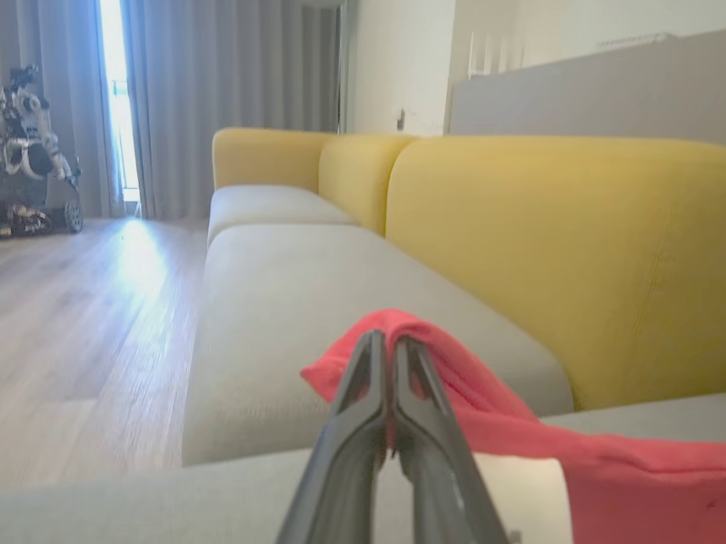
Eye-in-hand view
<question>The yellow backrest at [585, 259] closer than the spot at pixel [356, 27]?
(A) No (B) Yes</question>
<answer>(B) Yes</answer>
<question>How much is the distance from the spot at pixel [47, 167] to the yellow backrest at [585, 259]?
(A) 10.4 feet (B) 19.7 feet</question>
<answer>(A) 10.4 feet</answer>
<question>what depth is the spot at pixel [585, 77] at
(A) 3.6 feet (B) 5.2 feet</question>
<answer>(A) 3.6 feet</answer>
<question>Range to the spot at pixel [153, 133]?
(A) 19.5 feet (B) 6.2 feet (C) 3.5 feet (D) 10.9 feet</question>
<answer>(D) 10.9 feet</answer>
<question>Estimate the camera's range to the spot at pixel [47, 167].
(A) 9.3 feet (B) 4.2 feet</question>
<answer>(A) 9.3 feet</answer>
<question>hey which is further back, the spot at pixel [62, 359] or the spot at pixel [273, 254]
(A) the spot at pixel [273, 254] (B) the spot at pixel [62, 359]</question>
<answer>(B) the spot at pixel [62, 359]</answer>
